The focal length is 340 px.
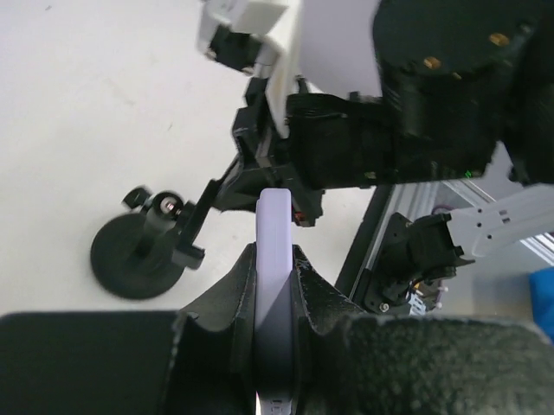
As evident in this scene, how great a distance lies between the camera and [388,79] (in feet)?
0.466

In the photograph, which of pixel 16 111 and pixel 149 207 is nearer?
pixel 149 207

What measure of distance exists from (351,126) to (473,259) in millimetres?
327

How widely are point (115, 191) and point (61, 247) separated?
0.095m

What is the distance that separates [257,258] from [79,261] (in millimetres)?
366

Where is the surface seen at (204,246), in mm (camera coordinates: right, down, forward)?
(-102, 46, 469)

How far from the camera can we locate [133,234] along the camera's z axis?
1.392 feet

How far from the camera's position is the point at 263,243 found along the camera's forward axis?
12.0 centimetres

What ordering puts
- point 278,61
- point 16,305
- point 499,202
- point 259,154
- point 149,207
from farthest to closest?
1. point 499,202
2. point 16,305
3. point 149,207
4. point 259,154
5. point 278,61

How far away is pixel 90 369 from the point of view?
3.1cm

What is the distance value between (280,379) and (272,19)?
0.493 ft

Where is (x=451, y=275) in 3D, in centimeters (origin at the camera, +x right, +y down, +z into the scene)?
(24.1, 8.7, 47.2)

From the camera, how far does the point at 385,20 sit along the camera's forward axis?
136mm

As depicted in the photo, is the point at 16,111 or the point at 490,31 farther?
the point at 16,111

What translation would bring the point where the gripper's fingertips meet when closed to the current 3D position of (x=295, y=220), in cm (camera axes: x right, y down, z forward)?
(1.4, -1.1, 11.2)

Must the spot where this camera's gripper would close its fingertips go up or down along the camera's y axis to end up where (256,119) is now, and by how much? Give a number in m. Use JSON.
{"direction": "up", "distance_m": 0.073}

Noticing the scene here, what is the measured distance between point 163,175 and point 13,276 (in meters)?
0.211

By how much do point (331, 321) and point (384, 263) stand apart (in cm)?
51.2

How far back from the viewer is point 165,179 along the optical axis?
0.485 meters

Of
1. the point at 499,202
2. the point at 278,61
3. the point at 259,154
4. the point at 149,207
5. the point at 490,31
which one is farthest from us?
the point at 499,202

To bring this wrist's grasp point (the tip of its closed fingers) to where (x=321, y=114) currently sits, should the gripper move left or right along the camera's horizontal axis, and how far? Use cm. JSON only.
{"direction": "right", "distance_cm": 2.8}

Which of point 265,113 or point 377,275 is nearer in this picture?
point 265,113

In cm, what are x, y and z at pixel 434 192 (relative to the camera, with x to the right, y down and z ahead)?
(32.6, -4.3, 70.7)

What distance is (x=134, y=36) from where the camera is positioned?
1.849 feet

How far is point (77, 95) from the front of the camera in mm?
482

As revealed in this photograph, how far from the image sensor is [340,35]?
0.645 metres

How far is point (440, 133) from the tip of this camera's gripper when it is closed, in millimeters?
99
